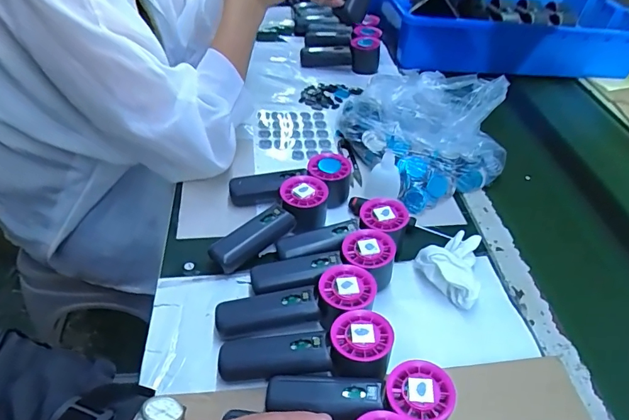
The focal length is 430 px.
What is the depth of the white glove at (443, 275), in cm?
50.6
